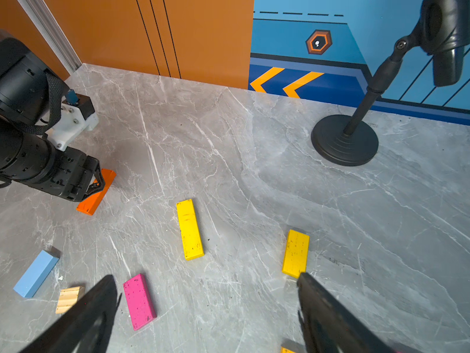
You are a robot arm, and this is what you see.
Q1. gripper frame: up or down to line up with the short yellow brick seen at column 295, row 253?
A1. down

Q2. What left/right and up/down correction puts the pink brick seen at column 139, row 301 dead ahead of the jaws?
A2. left by 9.7 cm / down by 19.0 cm

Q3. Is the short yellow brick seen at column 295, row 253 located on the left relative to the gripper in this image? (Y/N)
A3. N

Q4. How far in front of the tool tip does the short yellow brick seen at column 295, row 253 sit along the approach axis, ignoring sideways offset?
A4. about 14.9 cm

